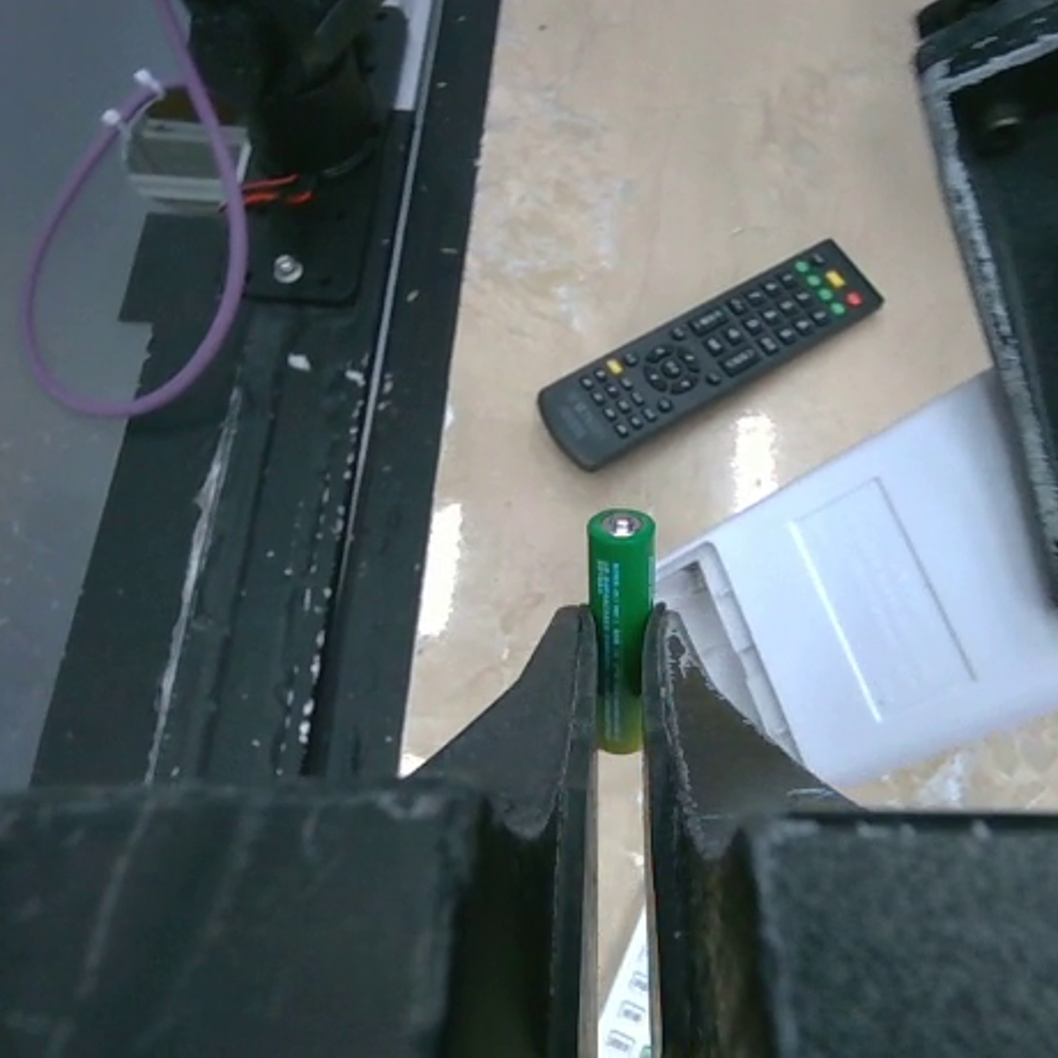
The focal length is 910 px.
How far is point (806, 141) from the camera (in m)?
0.51
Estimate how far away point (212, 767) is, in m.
0.38
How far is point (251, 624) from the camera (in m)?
0.40
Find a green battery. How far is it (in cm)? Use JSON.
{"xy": [619, 587], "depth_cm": 13.6}
